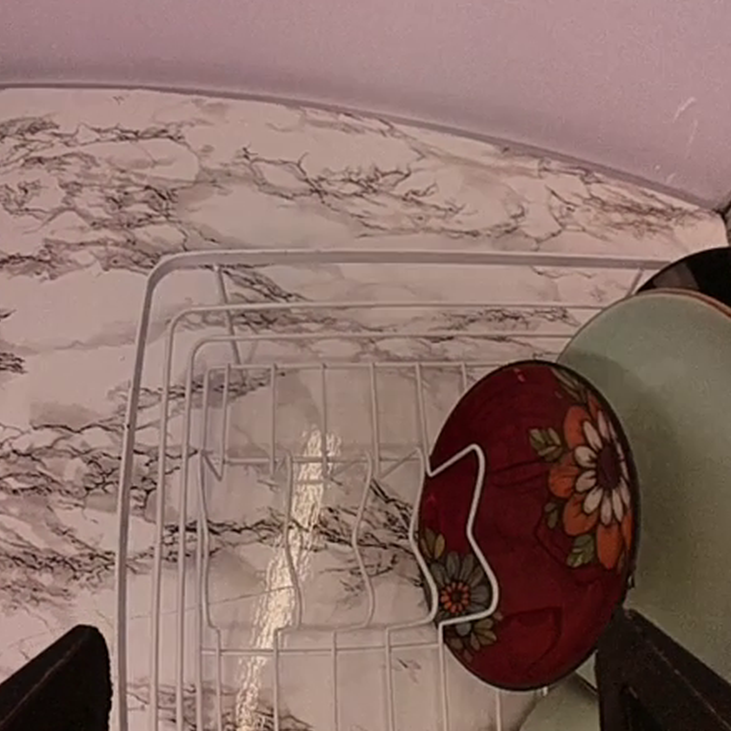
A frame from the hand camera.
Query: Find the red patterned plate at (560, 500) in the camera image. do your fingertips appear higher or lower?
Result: lower
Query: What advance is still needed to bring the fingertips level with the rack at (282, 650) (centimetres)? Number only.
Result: 13.9
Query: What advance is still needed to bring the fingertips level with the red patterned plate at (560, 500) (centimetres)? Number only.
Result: 13.1
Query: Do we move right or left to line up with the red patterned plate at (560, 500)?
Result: right
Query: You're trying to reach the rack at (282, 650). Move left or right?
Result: left
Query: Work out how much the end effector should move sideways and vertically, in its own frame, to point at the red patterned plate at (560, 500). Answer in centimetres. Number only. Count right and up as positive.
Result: 9.7, -7.1
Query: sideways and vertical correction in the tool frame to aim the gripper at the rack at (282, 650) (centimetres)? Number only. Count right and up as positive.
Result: -3.6, -18.6
